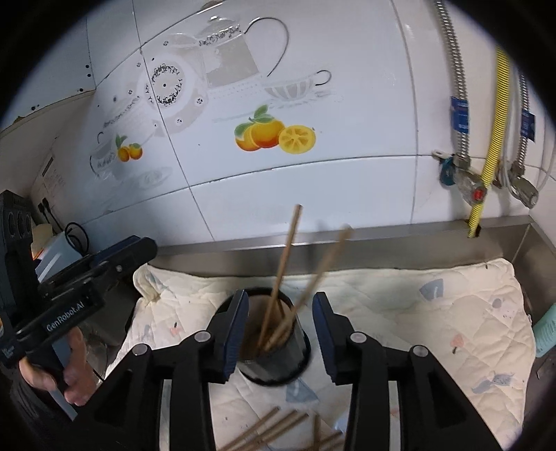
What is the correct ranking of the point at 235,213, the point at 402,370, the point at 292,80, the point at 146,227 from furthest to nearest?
the point at 146,227, the point at 235,213, the point at 292,80, the point at 402,370

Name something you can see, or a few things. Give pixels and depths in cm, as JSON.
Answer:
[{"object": "tiled wall", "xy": [313, 180], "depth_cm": 27.1}, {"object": "pale quilted cloth", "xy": [434, 312], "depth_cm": 25.8}, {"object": "dark round cup", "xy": [275, 350], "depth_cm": 19.4}]

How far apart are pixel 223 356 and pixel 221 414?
0.883 ft

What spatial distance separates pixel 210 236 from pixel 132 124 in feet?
0.793

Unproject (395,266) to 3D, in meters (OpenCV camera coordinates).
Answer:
(0.186, 0.044, 0.305)

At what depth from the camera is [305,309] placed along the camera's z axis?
0.342m

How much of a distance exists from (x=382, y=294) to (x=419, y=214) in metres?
0.138

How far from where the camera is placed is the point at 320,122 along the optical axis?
220mm

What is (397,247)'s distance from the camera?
0.283 metres

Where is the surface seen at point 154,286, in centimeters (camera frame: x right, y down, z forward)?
(-28.5, 10.8, 42.0)

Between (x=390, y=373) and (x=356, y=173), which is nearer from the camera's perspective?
(x=390, y=373)

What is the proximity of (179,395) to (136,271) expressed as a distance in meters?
0.446

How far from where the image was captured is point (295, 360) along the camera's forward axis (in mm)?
234

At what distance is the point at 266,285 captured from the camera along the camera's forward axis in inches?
14.17

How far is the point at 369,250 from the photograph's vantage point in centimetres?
29.5

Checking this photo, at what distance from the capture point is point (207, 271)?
0.381 m

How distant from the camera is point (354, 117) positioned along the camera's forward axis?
20.8 cm

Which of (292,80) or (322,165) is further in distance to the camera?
(322,165)
